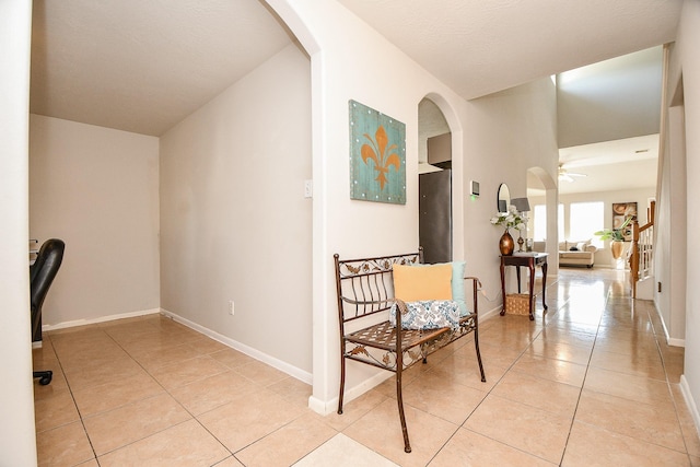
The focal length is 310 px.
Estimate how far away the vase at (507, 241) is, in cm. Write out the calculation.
Edges: (506, 229), (506, 256)
Real size ~ 32.6 cm
Apparent size = 256 - 229 = 27 px
Distance from the camera = focal length * real size / apparent size = 310 * 32.6 / 27 = 374.3 cm
